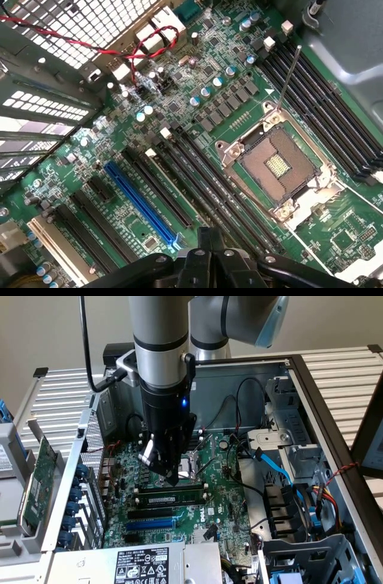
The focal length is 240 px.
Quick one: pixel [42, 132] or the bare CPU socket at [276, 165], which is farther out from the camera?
Farther: the bare CPU socket at [276, 165]
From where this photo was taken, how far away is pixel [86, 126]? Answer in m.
Pixel [86, 126] sits about 0.218 m away.
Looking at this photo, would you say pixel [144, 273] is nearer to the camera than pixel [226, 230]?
Yes.
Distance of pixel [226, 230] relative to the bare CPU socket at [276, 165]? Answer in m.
The distance is about 0.074 m.
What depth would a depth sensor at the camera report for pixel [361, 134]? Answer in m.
Close to 0.209 m.
